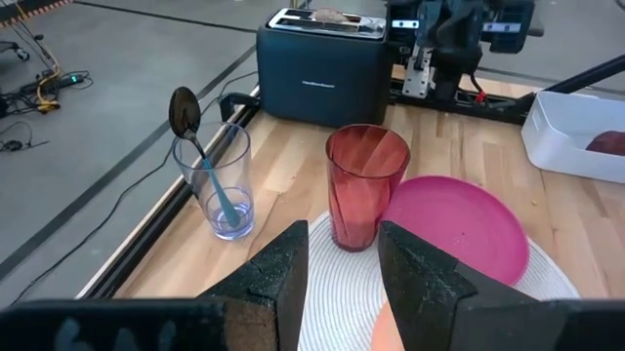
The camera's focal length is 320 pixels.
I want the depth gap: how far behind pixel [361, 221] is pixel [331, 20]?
6.2 inches
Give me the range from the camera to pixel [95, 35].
111.3 inches
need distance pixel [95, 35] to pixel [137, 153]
72.2 inches
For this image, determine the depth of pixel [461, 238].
17.1 inches
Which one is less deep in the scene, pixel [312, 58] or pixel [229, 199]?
pixel [229, 199]
